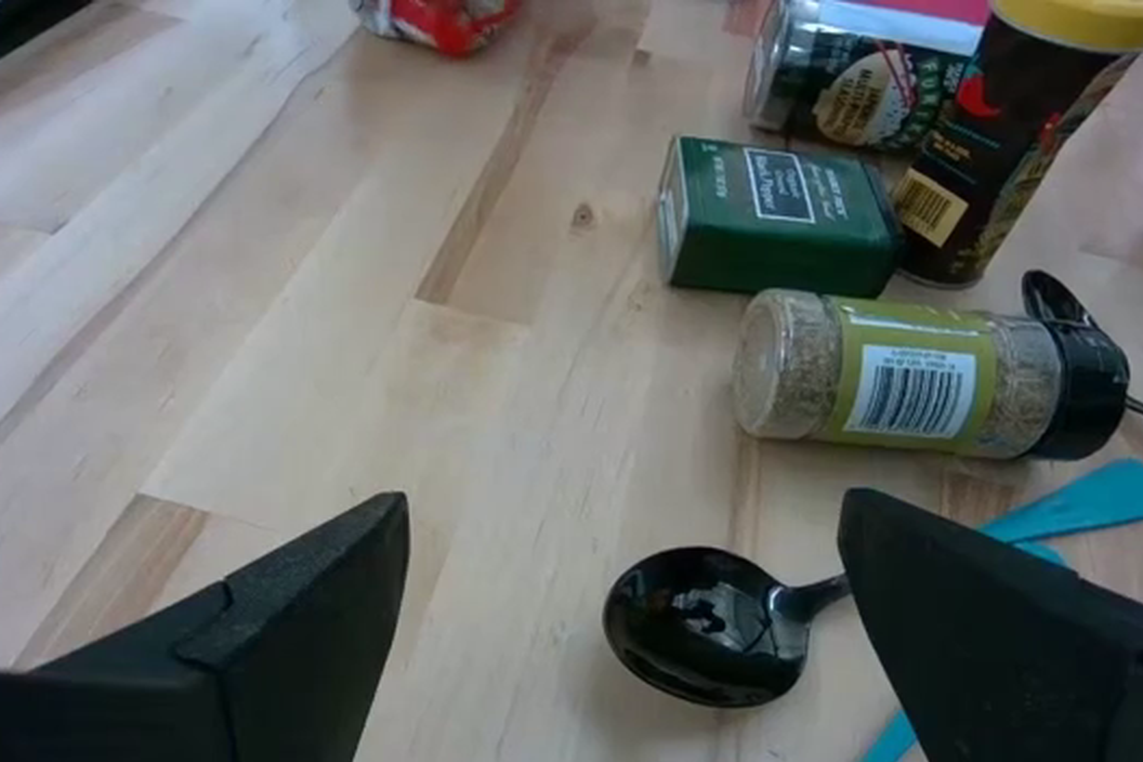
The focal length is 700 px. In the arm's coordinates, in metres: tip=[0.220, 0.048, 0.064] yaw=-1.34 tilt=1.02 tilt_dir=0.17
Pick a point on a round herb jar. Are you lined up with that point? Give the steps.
Round herb jar: pixel (903, 373)
Spot straight below the gripper: (575, 677)
Gap right in the image ≈ 0.089 m
Gap up in the image ≈ 0.073 m
Image right, in the arm's axes = (cos(yaw), sin(yaw)) = (cos(-1.34), sin(-1.34)) = (0.229, -0.973)
Image up, in the arm's axes = (-sin(yaw), cos(yaw)) = (0.973, 0.229)
Move = gap right × image right + gap up × image up = 0.089 × (0.229, -0.973) + 0.073 × (0.973, 0.229) = (0.091, -0.070) m
Target = tip + move = (0.220, 0.048) + (0.091, -0.070) = (0.311, -0.022) m
Distance to move = √(0.091² + (-0.070)²) = 0.115 m
Lined up (within 0.02 m)? 0.115 ≥ 0.02, so no
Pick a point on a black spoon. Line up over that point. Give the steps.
Black spoon: pixel (706, 628)
Spot straight below the gripper: (575, 677)
Gap right in the image ≈ 0.028 m
Gap up in the image ≈ 0.005 m
Image right, in the arm's axes = (cos(yaw), sin(yaw)) = (cos(-1.34), sin(-1.34)) = (0.229, -0.973)
Image up, in the arm's axes = (-sin(yaw), cos(yaw)) = (0.973, 0.229)
Move = gap right × image right + gap up × image up = 0.028 × (0.229, -0.973) + 0.005 × (0.973, 0.229) = (0.011, -0.026) m
Target = tip + move = (0.220, 0.048) + (0.011, -0.026) = (0.231, 0.022) m
Distance to move = √(0.011² + (-0.026)²) = 0.028 m
Lined up before moving (within 0.02 m)? 0.028 ≥ 0.02, so no
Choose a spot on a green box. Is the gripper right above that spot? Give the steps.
Green box: pixel (773, 213)
Spot straight below the gripper: (575, 677)
Gap right in the image ≈ 0.070 m
Gap up in the image ≈ 0.152 m
Image right, in the arm's axes = (cos(yaw), sin(yaw)) = (cos(-1.34), sin(-1.34)) = (0.229, -0.973)
Image up, in the arm's axes = (-sin(yaw), cos(yaw)) = (0.973, 0.229)
Move = gap right × image right + gap up × image up = 0.070 × (0.229, -0.973) + 0.152 × (0.973, 0.229) = (0.164, -0.033) m
Target = tip + move = (0.220, 0.048) + (0.164, -0.033) = (0.384, 0.015) m
Distance to move = √(0.164² + (-0.033)²) = 0.167 m
Lined up (within 0.02 m)? 0.167 ≥ 0.02, so no
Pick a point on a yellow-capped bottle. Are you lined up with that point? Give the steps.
Yellow-capped bottle: pixel (1025, 130)
Spot straight below the gripper: (575, 677)
Gap right in the image ≈ 0.145 m
Gap up in the image ≈ 0.159 m
Image right, in the arm's axes = (cos(yaw), sin(yaw)) = (cos(-1.34), sin(-1.34)) = (0.229, -0.973)
Image up, in the arm's axes = (-sin(yaw), cos(yaw)) = (0.973, 0.229)
Move = gap right × image right + gap up × image up = 0.145 × (0.229, -0.973) + 0.159 × (0.973, 0.229) = (0.188, -0.105) m
Target = tip + move = (0.220, 0.048) + (0.188, -0.105) = (0.408, -0.057) m
Distance to move = √(0.188² + (-0.105)²) = 0.215 m
Lined up (within 0.02 m)? 0.215 ≥ 0.02, so no
